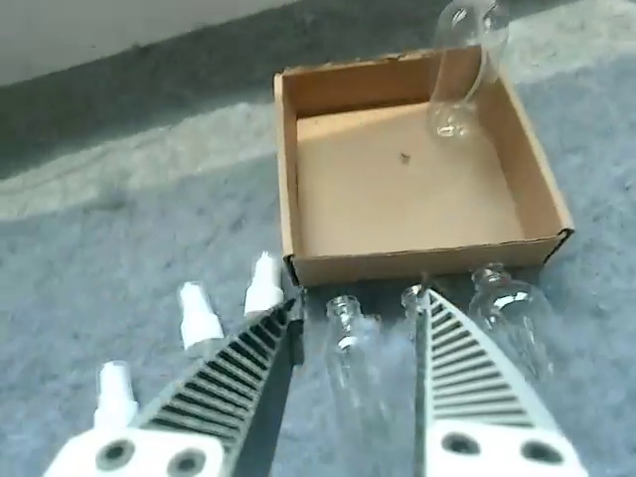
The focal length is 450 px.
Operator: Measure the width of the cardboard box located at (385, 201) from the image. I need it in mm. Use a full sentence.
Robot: Edge to edge, the cardboard box located at (385, 201) spans 154 mm.
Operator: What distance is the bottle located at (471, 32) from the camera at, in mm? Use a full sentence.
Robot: The bottle located at (471, 32) is at a depth of 255 mm.
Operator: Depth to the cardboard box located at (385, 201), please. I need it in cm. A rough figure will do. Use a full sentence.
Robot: Along the camera's viewing axis, the cardboard box located at (385, 201) is 30 cm out.
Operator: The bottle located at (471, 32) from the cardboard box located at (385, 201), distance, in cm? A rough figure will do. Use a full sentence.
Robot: The distance from the bottle located at (471, 32) to the cardboard box located at (385, 201) is 11 cm.
